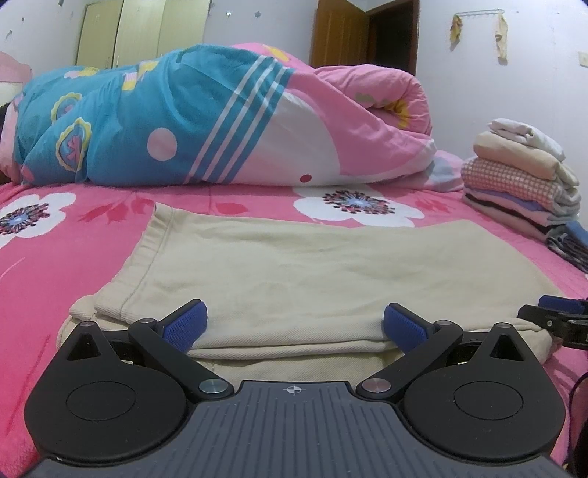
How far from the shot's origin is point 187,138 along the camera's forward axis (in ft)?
1.335

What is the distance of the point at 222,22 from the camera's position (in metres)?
1.912

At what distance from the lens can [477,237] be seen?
30.6cm

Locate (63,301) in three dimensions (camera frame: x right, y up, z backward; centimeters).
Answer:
(-19.1, -5.0, -16.2)

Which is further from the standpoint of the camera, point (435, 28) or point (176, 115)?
point (435, 28)

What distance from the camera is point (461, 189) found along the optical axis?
752 millimetres

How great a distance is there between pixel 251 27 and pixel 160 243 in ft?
8.993

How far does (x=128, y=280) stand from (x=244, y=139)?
33.1 centimetres

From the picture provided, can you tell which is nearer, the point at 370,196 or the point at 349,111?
the point at 349,111

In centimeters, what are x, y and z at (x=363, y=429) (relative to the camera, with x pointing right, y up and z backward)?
(1.4, -3.9, -4.6)

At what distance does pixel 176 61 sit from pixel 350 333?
0.540 meters

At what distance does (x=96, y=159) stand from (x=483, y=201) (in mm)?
909

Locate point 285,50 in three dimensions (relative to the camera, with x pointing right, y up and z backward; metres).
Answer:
(-0.092, 1.830, -2.186)

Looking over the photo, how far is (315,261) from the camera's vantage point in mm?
235

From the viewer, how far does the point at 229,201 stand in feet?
1.423

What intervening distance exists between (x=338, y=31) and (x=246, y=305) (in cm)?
285.1

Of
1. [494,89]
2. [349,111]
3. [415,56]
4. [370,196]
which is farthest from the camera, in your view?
[415,56]

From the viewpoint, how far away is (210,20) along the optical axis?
6.100 feet

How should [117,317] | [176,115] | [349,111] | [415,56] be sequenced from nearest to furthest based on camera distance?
[117,317] → [176,115] → [349,111] → [415,56]

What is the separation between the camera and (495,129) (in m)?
0.507

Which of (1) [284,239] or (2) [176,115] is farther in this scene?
(2) [176,115]

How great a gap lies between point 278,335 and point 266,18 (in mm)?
2906

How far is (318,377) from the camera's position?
0.120 m
